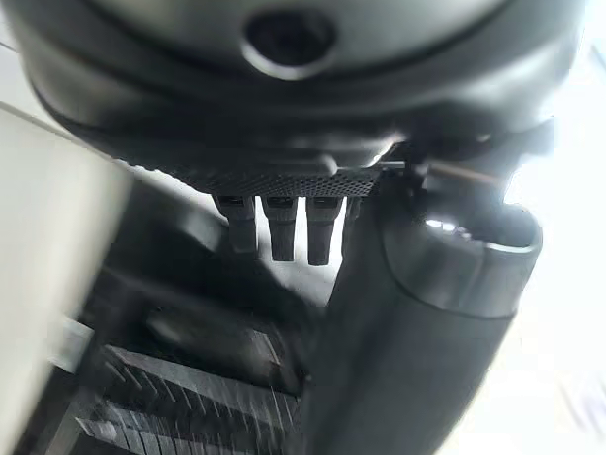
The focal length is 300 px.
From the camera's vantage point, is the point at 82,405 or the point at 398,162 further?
the point at 82,405

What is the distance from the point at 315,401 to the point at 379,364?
1.20 inches

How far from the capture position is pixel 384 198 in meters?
0.065

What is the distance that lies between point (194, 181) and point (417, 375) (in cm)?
7.6

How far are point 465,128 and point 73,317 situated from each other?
1.400 feet

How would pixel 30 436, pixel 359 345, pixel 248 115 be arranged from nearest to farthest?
pixel 248 115 → pixel 359 345 → pixel 30 436

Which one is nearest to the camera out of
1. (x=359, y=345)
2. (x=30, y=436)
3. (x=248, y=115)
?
(x=248, y=115)

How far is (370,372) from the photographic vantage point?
0.074m

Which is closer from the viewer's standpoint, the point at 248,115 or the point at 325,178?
the point at 248,115

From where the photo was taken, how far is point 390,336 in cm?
6.8

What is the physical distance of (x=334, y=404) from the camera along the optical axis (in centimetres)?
8.4

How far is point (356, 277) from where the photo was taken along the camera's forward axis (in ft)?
0.241

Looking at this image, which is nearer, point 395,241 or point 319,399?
point 395,241

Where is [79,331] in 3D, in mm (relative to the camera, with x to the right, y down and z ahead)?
(-258, 121, 349)

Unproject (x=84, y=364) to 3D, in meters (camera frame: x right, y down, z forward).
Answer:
(-0.262, 0.165, 0.360)

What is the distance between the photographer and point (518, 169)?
0.054m

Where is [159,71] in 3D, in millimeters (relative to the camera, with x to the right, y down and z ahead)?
(-22, -23, 47)

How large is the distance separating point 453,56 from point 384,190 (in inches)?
1.09

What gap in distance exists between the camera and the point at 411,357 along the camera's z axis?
0.225 ft

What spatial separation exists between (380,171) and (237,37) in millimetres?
38

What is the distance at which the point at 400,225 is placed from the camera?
63mm

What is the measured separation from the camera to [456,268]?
0.193 ft
